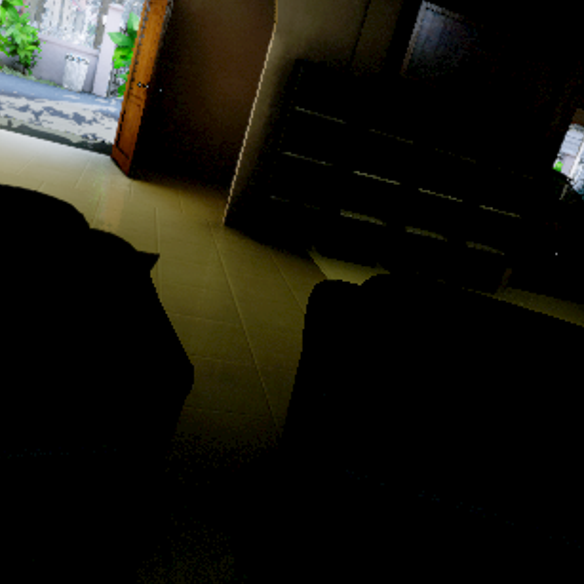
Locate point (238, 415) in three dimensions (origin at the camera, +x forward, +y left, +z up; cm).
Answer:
(275, 23, -53)

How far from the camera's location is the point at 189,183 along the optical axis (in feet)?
24.1

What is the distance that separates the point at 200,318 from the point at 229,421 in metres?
1.07

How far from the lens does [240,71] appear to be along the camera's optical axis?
739 centimetres

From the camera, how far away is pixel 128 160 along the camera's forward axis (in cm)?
671

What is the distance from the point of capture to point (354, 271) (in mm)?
5698

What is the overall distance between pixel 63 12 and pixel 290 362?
286ft

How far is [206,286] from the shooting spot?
4.17 m

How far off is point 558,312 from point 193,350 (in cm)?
474

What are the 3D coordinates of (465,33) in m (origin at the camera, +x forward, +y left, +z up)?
(5.65, -1.66, 2.50)

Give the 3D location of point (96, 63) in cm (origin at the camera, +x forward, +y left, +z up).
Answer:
(1723, 561, 662)

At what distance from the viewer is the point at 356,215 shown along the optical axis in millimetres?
5842

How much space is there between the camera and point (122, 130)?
7109 millimetres

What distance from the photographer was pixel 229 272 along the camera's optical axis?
4.58m

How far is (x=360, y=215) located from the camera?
5907 millimetres
